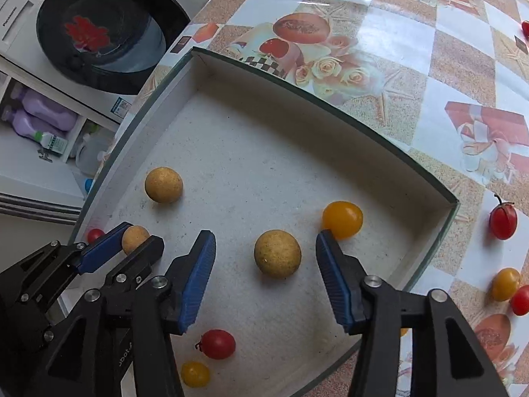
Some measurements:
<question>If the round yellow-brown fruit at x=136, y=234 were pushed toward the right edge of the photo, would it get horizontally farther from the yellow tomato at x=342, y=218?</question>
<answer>no</answer>
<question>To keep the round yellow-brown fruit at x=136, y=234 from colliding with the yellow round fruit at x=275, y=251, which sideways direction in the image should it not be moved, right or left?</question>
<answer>right</answer>
